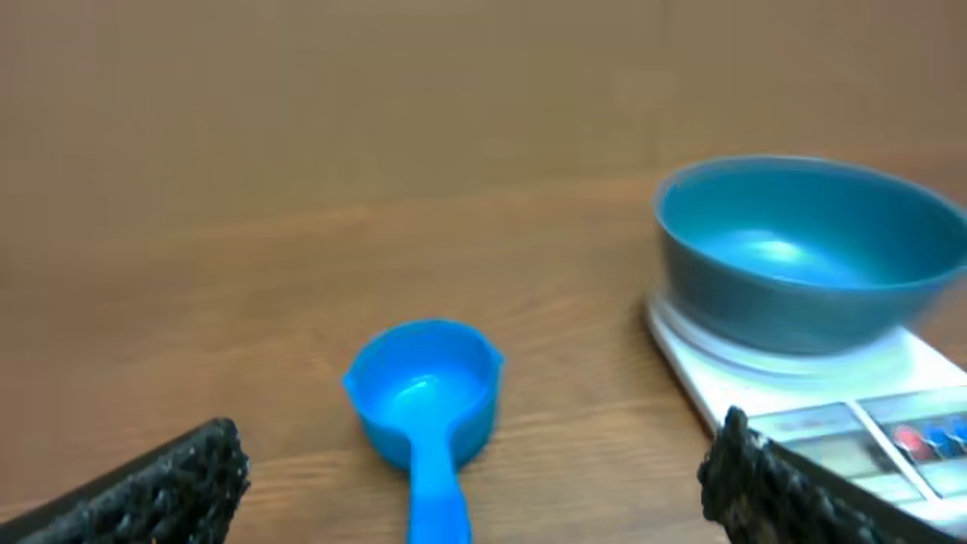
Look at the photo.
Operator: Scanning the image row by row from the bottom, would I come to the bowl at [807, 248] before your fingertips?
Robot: no
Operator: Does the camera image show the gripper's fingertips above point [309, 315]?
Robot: no
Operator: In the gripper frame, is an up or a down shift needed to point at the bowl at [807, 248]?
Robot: down
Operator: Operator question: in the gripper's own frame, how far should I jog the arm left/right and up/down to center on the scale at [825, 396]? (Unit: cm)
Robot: right 19.6 cm; down 11.5 cm
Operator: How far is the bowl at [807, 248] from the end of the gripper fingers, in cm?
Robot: 36.3 cm
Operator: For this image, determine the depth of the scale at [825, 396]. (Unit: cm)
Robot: 28.0 cm
